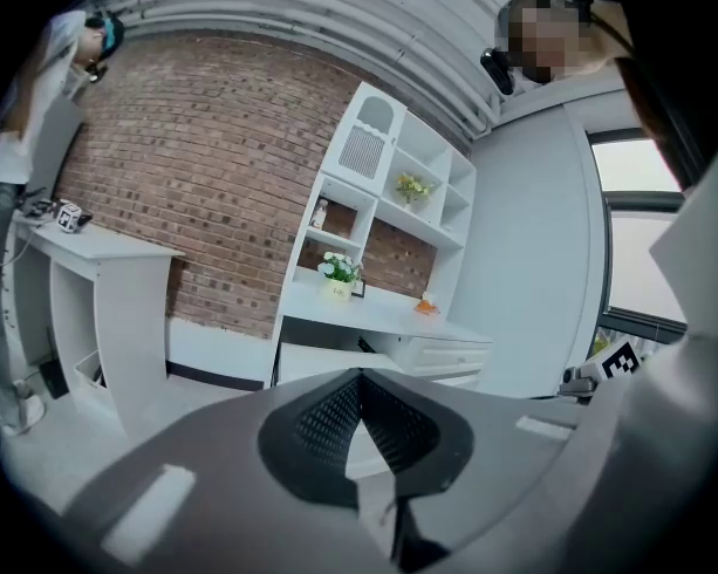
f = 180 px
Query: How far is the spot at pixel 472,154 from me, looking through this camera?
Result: Looking through the camera, the spot at pixel 472,154 is about 143.8cm away.
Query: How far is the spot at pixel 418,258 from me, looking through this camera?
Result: Looking through the camera, the spot at pixel 418,258 is about 134.1cm away.
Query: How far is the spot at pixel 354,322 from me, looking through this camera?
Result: Looking through the camera, the spot at pixel 354,322 is about 44.8cm away.
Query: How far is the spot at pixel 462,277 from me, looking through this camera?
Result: Looking through the camera, the spot at pixel 462,277 is about 138.6cm away.
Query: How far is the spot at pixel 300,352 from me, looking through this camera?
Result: Looking through the camera, the spot at pixel 300,352 is about 43.4cm away.
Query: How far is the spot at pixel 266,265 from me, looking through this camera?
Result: Looking through the camera, the spot at pixel 266,265 is about 92.3cm away.
